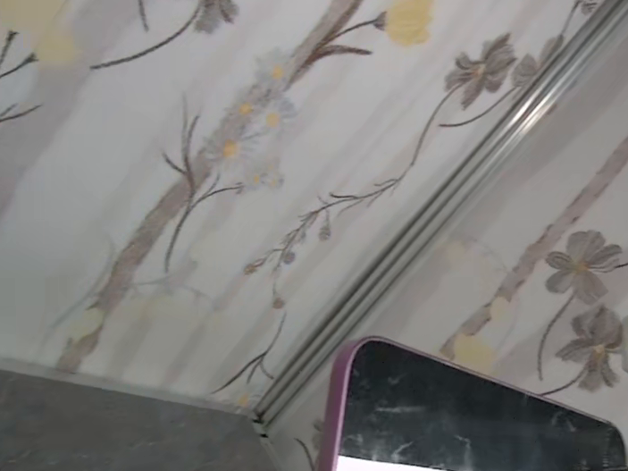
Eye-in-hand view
From where the camera stands, is pixel 363,153 or pixel 26,39 closer? Answer in JSON.
Answer:
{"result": "pixel 26,39"}
How far back from the lens is pixel 581,82? Give it in cm. Round it. Answer in JSON.
Answer:
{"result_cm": 92}
Say which is nearer to the lens: pixel 167,119 or pixel 8,30. Answer in JSON.
Answer:
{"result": "pixel 8,30"}
From pixel 581,82, how far is pixel 8,30? Give it in cm. Round it. Answer in JSON.
Answer:
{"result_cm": 77}
Could you tell me how far apart pixel 522,164 and pixel 328,433 really are? Give it in cm. Round it. Answer in JSON.
Answer:
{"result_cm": 84}
Based on this photo, what's the distance between pixel 26,39 and pixel 363,153? Give it in cm. Round it. Answer in JSON.
Answer:
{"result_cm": 44}
Is the distance from the camera to pixel 522,164 greater than the distance to pixel 328,433? Answer in JSON.
Answer:
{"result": true}
